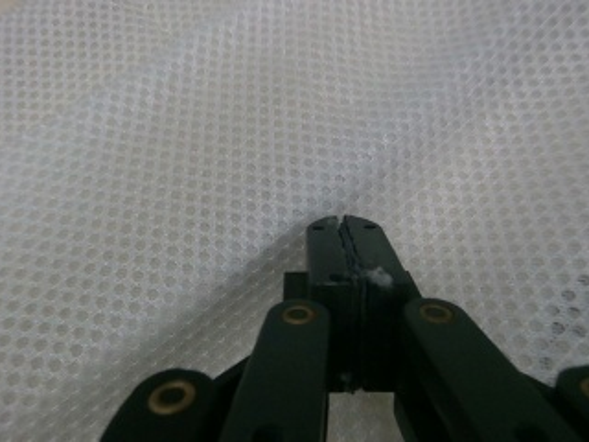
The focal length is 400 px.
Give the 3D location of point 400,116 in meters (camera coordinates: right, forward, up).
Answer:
(0.042, 0.157, 0.041)

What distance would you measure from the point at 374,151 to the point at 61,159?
117 mm

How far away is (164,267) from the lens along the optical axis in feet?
0.453

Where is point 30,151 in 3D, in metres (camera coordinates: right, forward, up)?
(-0.100, 0.154, 0.026)

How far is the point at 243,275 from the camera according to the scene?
4.92 inches

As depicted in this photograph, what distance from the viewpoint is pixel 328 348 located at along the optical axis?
64 millimetres

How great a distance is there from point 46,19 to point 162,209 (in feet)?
0.321

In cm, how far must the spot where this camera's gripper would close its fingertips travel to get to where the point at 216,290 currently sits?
4.1

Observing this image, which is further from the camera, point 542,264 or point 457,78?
point 457,78

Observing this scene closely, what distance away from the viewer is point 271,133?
6.14 inches

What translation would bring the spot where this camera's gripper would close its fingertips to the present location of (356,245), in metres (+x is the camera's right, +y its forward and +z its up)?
(0.001, -0.020, 0.002)

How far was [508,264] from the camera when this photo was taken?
111 mm

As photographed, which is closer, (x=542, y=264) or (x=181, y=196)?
(x=542, y=264)

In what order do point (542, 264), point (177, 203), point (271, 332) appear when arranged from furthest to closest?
point (177, 203) > point (542, 264) > point (271, 332)

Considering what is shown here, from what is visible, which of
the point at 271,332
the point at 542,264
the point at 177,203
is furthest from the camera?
the point at 177,203

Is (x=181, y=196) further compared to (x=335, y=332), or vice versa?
(x=181, y=196)

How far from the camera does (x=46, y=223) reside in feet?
0.474

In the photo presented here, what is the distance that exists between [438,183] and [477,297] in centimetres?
4.6

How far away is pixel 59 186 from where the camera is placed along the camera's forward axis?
148 millimetres

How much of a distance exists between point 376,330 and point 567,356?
0.052 meters

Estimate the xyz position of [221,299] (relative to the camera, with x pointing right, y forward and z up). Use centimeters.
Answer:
(-2.2, 12.2, -2.4)

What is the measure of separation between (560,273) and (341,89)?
10.3cm

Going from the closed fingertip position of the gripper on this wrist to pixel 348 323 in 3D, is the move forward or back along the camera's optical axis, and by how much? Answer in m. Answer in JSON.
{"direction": "back", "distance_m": 0.033}

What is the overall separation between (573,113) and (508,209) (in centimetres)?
5.0

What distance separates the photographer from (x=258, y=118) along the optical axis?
158 mm

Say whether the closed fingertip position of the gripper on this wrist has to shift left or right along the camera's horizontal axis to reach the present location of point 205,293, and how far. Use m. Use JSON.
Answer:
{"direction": "left", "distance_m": 0.041}

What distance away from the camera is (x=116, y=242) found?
0.470 feet
